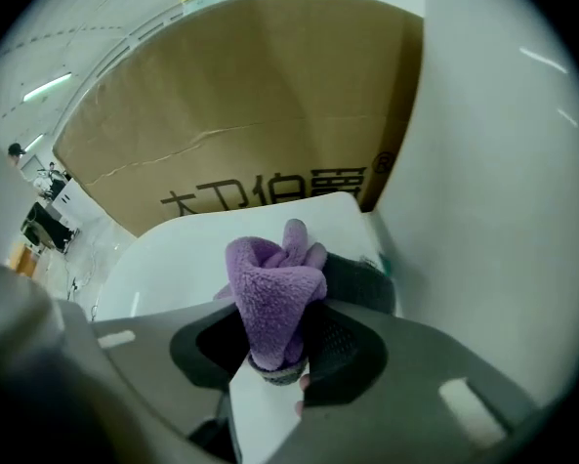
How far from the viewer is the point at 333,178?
20.1 centimetres

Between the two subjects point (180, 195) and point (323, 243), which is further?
point (180, 195)

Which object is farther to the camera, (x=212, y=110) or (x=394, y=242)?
(x=394, y=242)

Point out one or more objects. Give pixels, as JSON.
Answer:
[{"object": "cloth", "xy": [270, 282]}]

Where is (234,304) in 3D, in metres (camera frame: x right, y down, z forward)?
(-0.029, 0.040, 0.073)

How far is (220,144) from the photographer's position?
14.8cm

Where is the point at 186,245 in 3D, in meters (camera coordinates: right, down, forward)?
(-0.153, 0.022, 0.193)

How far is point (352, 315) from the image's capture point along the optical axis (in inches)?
2.57

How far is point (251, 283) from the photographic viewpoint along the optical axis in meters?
0.069

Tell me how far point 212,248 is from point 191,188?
0.345 feet

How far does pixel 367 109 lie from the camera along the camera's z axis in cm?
12.1

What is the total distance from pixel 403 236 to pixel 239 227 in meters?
0.202

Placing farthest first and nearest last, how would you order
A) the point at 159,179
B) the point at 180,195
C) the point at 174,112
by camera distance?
the point at 180,195 > the point at 159,179 > the point at 174,112

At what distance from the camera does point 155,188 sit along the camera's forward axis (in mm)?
189

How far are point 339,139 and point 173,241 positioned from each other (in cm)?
28.0

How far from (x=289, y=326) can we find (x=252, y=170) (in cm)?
18.2

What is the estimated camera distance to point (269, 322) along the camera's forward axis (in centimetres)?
7.0

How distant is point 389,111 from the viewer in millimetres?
119
